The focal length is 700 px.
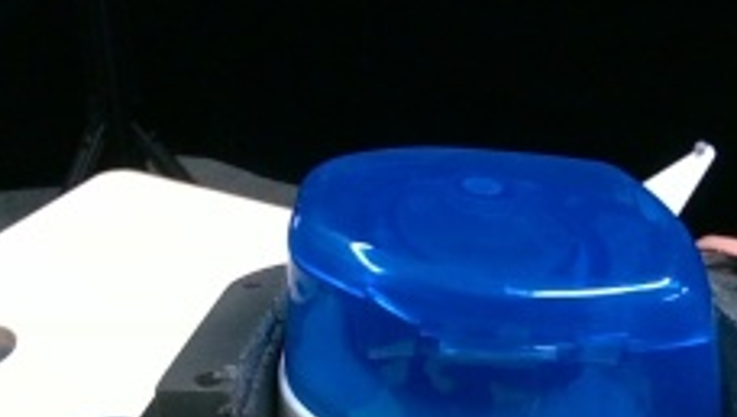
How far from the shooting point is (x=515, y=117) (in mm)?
1293

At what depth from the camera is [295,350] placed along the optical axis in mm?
80

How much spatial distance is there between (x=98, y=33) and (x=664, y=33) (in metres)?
1.084

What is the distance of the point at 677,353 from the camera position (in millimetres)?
71

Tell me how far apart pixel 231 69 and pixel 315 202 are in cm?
147.9

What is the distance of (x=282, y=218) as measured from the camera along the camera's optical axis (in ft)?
2.007

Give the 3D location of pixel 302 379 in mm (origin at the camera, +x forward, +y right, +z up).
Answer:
(78, -7, -19)

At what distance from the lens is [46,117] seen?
1.606m

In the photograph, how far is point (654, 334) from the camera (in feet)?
0.227

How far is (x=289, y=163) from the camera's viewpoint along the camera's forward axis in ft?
5.169

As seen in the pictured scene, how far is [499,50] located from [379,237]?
123.2cm

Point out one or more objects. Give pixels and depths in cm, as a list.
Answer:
- blue cap (502, 318): 6.8 cm

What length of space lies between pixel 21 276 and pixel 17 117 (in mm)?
1209

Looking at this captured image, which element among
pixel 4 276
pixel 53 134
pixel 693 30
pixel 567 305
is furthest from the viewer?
pixel 53 134

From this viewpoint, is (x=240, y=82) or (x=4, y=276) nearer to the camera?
(x=4, y=276)

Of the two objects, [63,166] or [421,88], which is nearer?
[421,88]

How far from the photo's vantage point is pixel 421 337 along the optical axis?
2.74 inches

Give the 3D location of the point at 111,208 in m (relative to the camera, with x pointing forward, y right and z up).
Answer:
(0.607, -0.213, -0.001)
